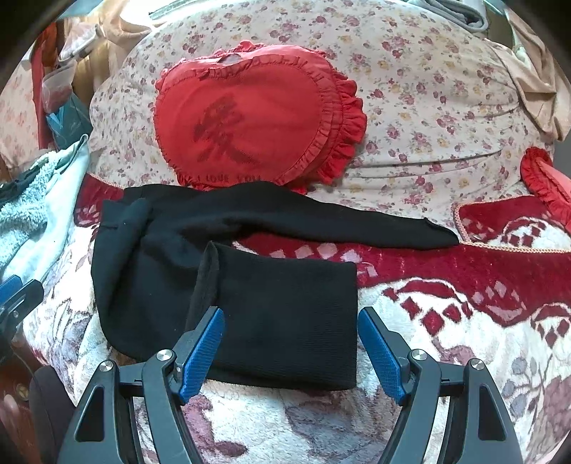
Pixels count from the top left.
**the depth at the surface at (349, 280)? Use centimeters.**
Relative to the camera, the surface at (349, 280) sits at a depth of 19.6 cm.

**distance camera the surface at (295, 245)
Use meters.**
The z-distance from the camera to the surface at (295, 245) is 0.262 m.

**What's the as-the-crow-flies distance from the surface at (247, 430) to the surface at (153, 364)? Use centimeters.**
The real-world distance between the surface at (247, 430) and the surface at (153, 364) is approximately 12.6 cm.

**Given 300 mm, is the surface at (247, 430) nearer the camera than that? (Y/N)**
Y

